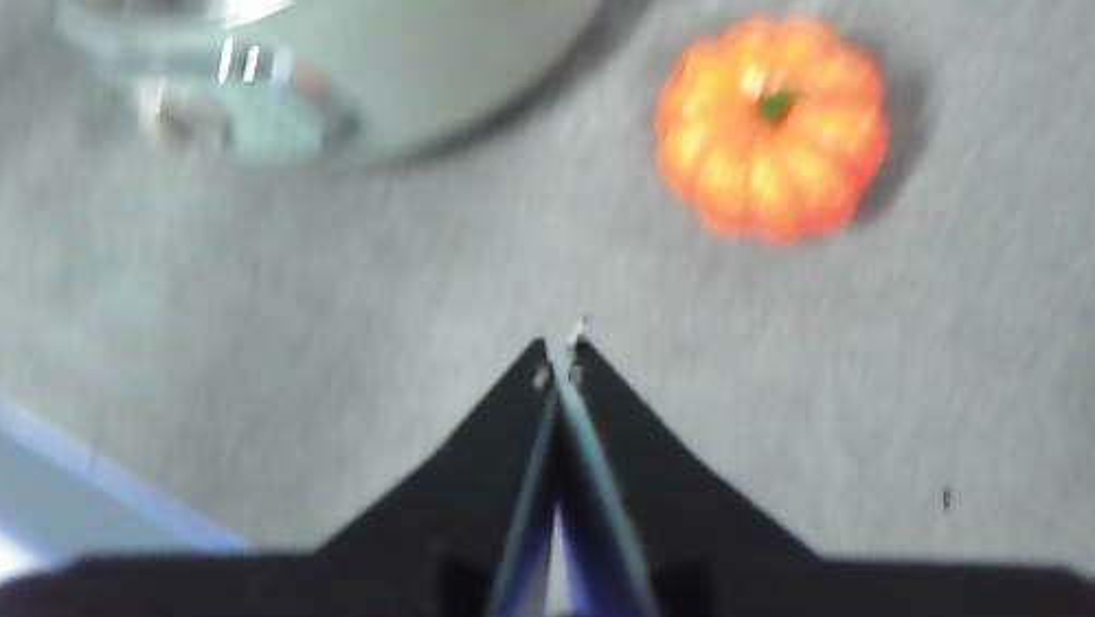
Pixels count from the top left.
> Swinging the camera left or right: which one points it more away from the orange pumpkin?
left
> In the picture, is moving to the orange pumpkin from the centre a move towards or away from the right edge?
towards
